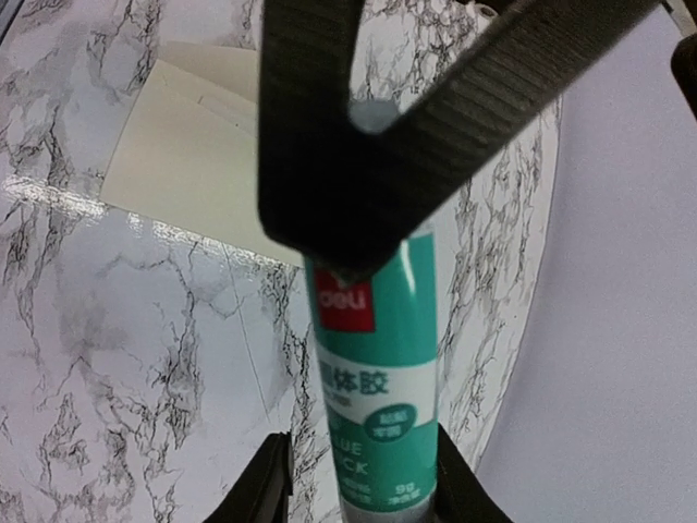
**Question:** Give me the range from the camera to the spot at column 99, row 438. Report lengths in cm. Number only.
**Answer:** 22.9

**Question:** What's the camera's distance to the spot at column 22, row 314 in cm? Number only.
**Answer:** 19.3

**Question:** how far behind the spot at column 218, row 451, depth-wise, is the spot at column 614, row 207 in cm? Number only.
**Answer:** 19.7

**Question:** How far into the scene is the spot at column 131, row 268, counting from the camera in cm? Number only.
**Answer:** 23.7

**Question:** Estimate the camera's range to the spot at column 561, row 252. Report lengths in cm. Number only.
**Answer:** 55.0

